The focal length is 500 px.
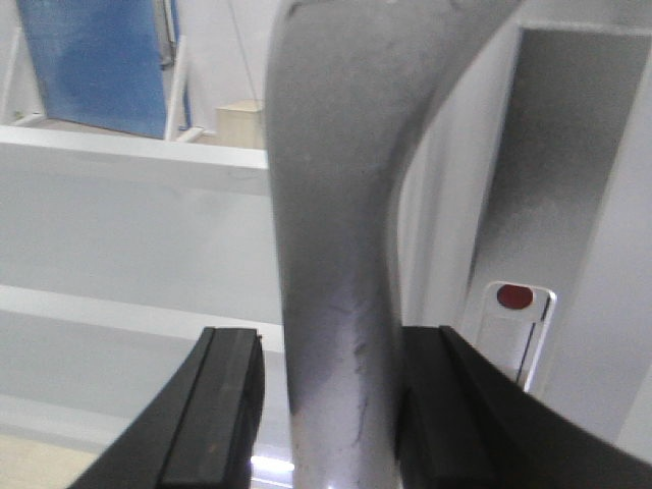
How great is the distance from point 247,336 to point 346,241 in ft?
0.12

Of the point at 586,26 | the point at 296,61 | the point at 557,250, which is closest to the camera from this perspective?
the point at 296,61

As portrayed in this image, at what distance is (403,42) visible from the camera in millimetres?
63

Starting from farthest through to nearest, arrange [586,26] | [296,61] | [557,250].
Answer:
[557,250], [586,26], [296,61]

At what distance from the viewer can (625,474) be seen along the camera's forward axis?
64 millimetres

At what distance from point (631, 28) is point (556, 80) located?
26 millimetres

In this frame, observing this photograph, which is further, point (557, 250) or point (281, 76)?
point (557, 250)

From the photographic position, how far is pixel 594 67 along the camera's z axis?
17.4 centimetres

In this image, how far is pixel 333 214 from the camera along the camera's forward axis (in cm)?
7.8

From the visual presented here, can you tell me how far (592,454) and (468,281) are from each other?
15.9cm

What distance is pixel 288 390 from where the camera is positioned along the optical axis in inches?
4.19

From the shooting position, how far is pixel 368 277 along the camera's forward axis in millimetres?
86

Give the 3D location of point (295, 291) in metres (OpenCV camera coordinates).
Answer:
(-0.006, 0.011, 0.089)

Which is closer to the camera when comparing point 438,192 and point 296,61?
point 296,61

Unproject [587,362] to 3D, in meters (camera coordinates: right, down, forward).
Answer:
(0.113, 0.058, 0.221)

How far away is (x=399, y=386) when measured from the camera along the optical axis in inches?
3.83

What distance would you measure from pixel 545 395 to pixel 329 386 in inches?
6.93

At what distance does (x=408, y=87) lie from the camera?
0.07 m

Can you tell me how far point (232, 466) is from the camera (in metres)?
0.07

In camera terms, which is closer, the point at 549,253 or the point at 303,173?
the point at 303,173

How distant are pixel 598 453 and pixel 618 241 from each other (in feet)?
0.50

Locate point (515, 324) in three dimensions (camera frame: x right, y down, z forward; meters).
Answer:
(0.084, 0.043, 0.227)

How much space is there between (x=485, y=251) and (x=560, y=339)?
0.173ft
